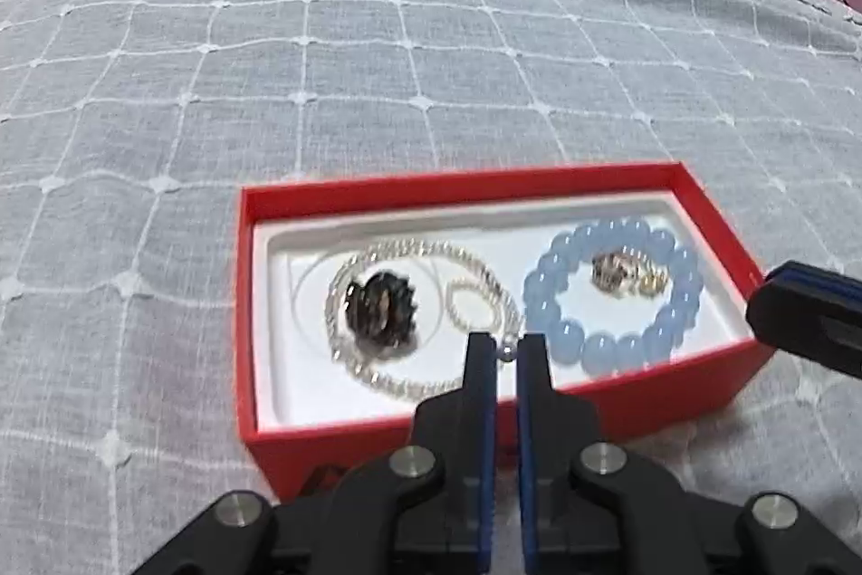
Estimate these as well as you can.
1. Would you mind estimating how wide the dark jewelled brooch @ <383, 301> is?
The true width of the dark jewelled brooch @ <383, 301> is 2.1cm.
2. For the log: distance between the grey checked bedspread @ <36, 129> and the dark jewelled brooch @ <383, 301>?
The 3D distance between the grey checked bedspread @ <36, 129> and the dark jewelled brooch @ <383, 301> comes to 26.8cm.
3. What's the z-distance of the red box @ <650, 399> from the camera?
From where the picture was taken, the red box @ <650, 399> is about 16.6cm away.
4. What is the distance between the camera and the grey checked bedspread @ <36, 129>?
In this image, the depth of the grey checked bedspread @ <36, 129> is roughly 24.5cm.
